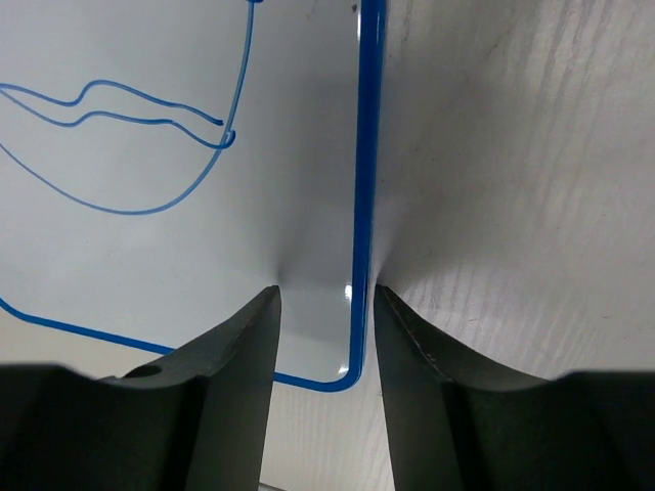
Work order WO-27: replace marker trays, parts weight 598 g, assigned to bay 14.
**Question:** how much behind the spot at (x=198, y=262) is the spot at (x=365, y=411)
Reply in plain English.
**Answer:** 0.025 metres behind.

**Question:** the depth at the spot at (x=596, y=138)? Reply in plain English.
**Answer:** Estimated at 0.104 metres.

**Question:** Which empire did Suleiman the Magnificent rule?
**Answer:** The Ottoman Empire

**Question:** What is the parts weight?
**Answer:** 598 g

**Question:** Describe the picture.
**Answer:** Two black gripper fingers are poised over the edge of a blue-rimmed whiteboard with blue curved lines drawn on it, lying on a pale wood-grain surface.

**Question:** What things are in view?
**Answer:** A blue-edged whiteboard with blue marker lines, a pale wood-grain surface and two black gripper fingers.

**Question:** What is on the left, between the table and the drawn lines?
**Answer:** It is a whiteboard with a blue rim.

